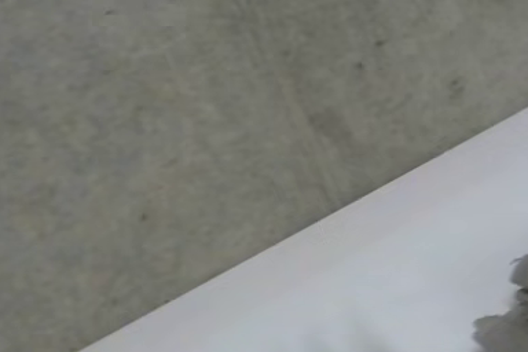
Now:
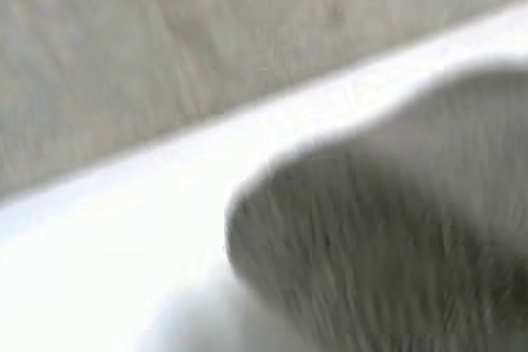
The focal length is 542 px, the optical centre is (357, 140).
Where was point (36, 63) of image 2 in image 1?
[203, 167]
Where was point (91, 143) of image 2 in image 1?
[251, 233]
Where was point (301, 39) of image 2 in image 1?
[426, 116]
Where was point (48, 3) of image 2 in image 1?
[211, 114]
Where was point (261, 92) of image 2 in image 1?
[395, 170]
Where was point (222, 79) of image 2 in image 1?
[359, 162]
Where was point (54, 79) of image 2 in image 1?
[218, 179]
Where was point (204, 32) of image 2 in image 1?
[340, 121]
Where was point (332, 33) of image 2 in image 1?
[454, 107]
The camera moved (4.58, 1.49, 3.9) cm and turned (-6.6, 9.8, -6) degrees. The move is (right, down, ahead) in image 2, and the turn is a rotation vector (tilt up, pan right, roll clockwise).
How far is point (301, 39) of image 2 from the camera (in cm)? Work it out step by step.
Same point in image 1: (426, 116)
Lens distortion: small
With the camera's turn undone = (426, 116) rotated by (6.6, -9.8, 6) degrees = (339, 56)
Parallax in x = 339 − 301 = 38 px
Pixels from centre = 339 − 357 = -18 px
Depth = (focal length × move right − pixels from centre × move ahead) ÷ parallax = (542 × 4.58 − (-18) × 3.9) ÷ 38 = (2482.36 − (-70.2)) ÷ 38 = 2552.56 ÷ 38 = 67.2 cm
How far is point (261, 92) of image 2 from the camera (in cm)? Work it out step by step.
Same point in image 1: (395, 170)
Lens distortion: small
With the camera's turn undone = (395, 170) rotated by (6.6, -9.8, 6) degrees = (302, 106)
Parallax in x = 302 − 261 = 41 px
Pixels from centre = 302 − 357 = -55 px
Depth = (focal length × move right − pixels from centre × move ahead) ÷ parallax = (542 × 4.58 − (-55) × 3.9) ÷ 41 = (2482.36 − (-214.5)) ÷ 41 = 2696.86 ÷ 41 = 65.8 cm
